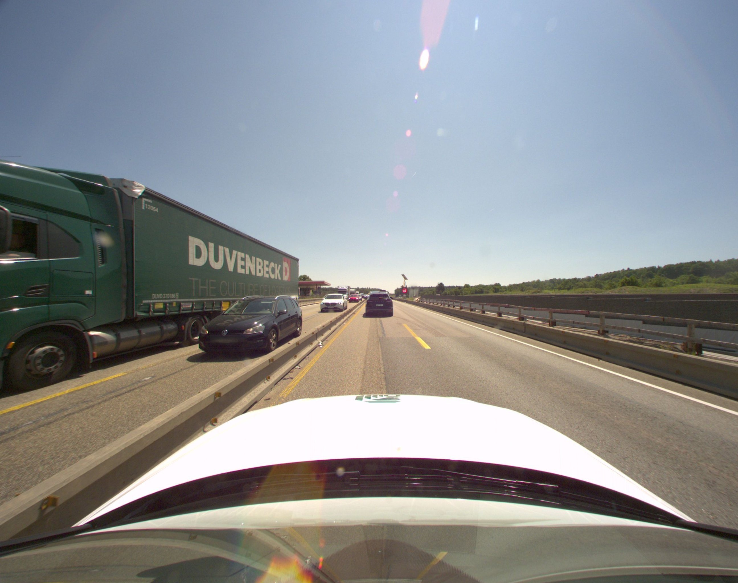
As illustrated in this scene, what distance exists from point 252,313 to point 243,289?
12.3 ft

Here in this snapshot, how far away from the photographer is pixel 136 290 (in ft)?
20.6

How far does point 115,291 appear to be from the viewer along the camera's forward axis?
5797 mm

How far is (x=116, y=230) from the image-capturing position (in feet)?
19.4

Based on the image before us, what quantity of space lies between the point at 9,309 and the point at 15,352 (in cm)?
66

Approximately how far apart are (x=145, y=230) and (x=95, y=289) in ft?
6.23

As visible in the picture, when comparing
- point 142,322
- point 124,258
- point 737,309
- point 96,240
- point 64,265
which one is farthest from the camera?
point 737,309

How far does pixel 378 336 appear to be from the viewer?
9.46m

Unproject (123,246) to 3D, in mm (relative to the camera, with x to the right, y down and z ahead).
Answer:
(-5453, -921, 6011)

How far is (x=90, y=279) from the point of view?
5.27 meters

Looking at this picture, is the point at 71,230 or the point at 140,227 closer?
the point at 71,230

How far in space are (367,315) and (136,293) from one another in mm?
12397

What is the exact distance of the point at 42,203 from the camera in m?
4.58

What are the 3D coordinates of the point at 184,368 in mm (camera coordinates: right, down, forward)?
(-3868, 1587, 5640)

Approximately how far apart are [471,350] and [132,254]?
836cm

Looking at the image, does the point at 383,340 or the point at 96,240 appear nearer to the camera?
the point at 96,240

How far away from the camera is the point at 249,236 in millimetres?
11745

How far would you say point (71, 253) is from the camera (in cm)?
504

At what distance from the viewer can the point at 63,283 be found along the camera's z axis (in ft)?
15.9

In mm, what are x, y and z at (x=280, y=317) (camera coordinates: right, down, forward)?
(-2726, 791, 8052)

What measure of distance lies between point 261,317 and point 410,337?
4.75m

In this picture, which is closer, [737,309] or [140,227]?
[140,227]

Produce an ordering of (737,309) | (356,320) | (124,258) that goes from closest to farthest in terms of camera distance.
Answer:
1. (124,258)
2. (356,320)
3. (737,309)
